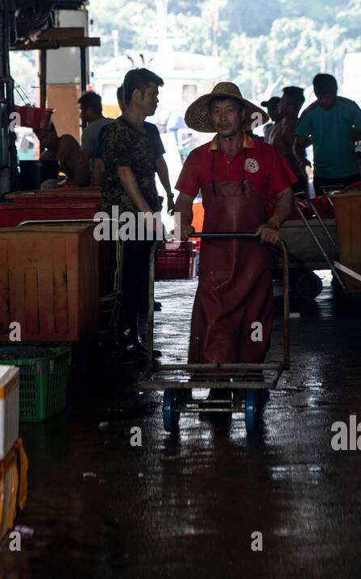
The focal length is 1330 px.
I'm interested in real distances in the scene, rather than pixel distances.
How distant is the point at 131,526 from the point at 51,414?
2304 millimetres

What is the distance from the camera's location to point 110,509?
588 centimetres

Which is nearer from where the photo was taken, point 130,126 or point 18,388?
point 18,388

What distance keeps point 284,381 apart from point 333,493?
2.96 meters

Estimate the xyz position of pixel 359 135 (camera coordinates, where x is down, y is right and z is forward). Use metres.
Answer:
(-1.60, 1.87, 13.92)

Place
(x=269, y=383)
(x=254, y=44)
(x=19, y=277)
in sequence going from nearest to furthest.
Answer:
1. (x=269, y=383)
2. (x=19, y=277)
3. (x=254, y=44)

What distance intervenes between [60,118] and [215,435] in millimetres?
17282

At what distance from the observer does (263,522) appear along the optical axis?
18.6 ft

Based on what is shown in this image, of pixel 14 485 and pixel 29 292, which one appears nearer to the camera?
pixel 14 485

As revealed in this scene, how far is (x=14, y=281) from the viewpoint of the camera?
8.48 metres

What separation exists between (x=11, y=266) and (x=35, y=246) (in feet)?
0.67

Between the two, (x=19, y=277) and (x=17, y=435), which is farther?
(x=19, y=277)

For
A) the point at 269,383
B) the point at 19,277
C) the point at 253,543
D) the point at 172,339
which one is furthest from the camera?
the point at 172,339

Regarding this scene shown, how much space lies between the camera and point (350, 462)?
678 cm

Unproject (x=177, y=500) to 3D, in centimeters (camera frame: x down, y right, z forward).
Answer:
(95, -1, 603)

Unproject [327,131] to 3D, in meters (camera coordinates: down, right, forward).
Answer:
(-1.61, 1.50, 13.58)

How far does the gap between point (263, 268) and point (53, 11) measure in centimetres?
1205

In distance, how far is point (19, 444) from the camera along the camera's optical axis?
565 cm

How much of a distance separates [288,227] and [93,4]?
2218 inches

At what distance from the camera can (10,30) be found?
14.8 meters

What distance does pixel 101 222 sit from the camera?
9448mm

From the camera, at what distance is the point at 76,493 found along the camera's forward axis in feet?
20.1

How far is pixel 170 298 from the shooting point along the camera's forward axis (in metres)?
14.2
